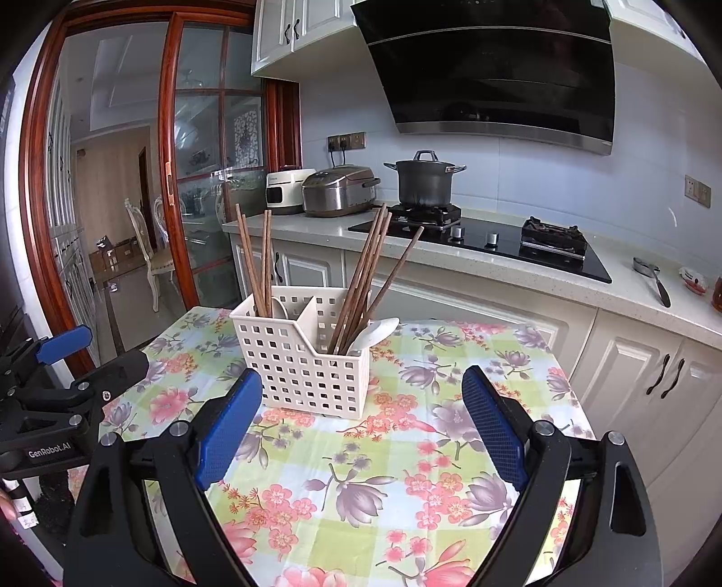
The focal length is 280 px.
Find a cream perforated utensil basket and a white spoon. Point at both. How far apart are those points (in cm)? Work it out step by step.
Cream perforated utensil basket: at (307, 379), depth ≈ 30.9 cm
White spoon: at (377, 331), depth ≈ 28.7 cm
Offset across the image ≈ 10.0 cm
Depth offset = 30.9 − 28.7 = 2.2 cm
Total distance = √(offset across the image² + depth offset²) = √(10.0² + 2.2²) = 10.2 cm
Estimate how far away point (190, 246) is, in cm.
128.0
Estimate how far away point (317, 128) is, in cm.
141.4
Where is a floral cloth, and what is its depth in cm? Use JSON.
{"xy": [395, 498], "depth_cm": 23.2}
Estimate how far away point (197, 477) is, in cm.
5.8
